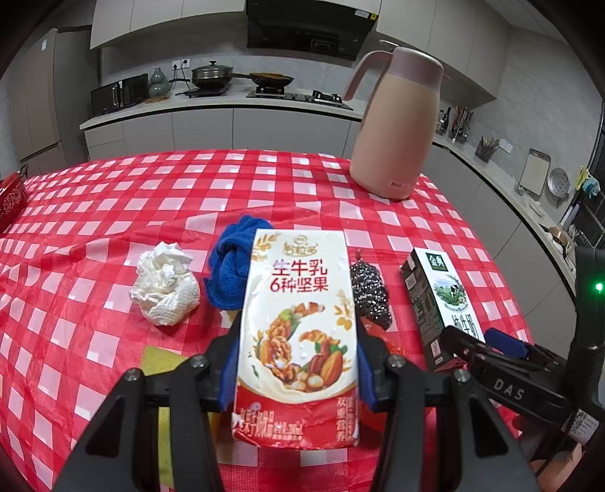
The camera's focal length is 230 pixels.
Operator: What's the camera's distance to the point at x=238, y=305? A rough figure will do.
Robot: I'd estimate 14 centimeters.
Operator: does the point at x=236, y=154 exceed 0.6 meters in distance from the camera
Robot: No
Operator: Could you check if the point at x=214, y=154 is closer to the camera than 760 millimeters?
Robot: Yes
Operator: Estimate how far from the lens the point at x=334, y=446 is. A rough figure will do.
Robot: Maybe 7 centimeters.
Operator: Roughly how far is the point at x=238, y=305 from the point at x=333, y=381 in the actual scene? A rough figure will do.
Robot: That's roughly 8 centimeters.
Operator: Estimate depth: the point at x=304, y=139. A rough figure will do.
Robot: Maybe 140 centimeters.
